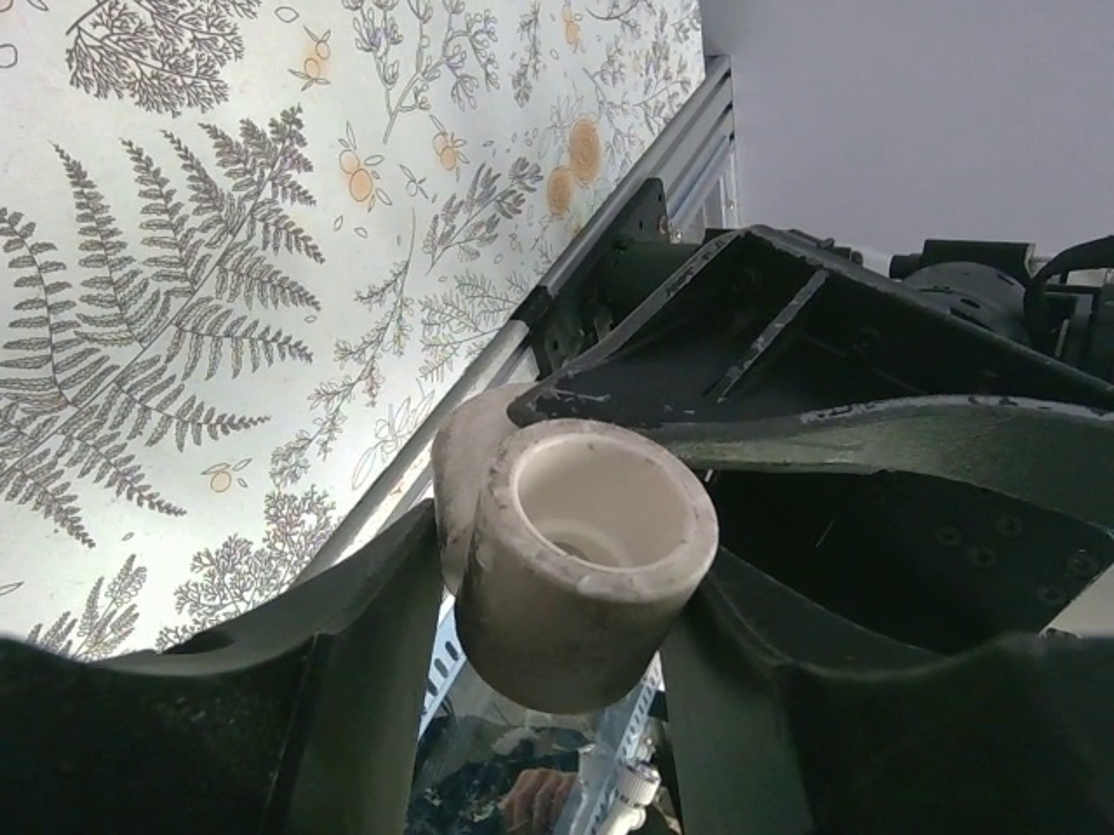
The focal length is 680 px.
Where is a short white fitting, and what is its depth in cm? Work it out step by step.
Location: (597, 534)
Edge pixels: (492, 685), (646, 439)
Size in the image = √((646 − 492)² + (685 − 439)²) = 290 px
Real size ≈ 4.5 cm
Depth = focal length × real size / size in the image = 680 × 4.5 / 290 = 10.6 cm
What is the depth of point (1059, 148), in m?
0.575
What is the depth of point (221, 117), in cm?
21.1
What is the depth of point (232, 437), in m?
0.232
